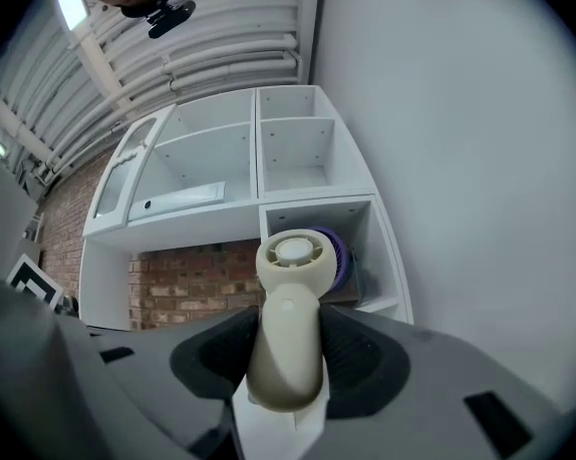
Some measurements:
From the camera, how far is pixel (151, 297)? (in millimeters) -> 544
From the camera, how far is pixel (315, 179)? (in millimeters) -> 679
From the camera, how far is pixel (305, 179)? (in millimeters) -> 678
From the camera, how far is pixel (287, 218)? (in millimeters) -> 387
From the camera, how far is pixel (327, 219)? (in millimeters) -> 426
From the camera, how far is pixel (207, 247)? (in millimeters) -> 638
